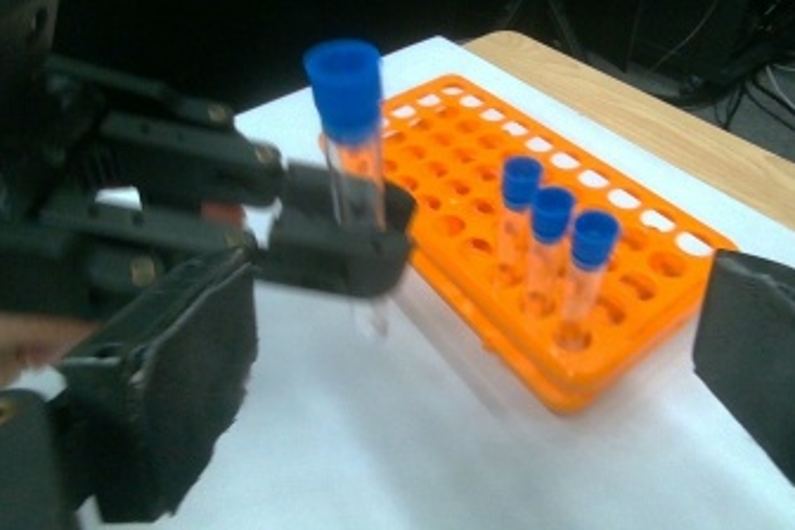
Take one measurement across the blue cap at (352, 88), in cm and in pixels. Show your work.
Actual size ≈ 1.4 cm
Opposite edges: (316, 99), (380, 81)
Size in the image = √((380 - 316)² + (99 - 81)²) = 66 px
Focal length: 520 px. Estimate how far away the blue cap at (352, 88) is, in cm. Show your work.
Distance from the camera = focal length × actual size / size in the image = 520 × 1.4 / 66 = 11.0 cm
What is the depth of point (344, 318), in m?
0.304
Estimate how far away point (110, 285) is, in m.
0.115
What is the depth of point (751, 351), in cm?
7.7
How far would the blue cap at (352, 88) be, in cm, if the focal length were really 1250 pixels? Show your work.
Distance from the camera = focal length × actual size / size in the image = 1250 × 1.4 / 66 = 26.5 cm
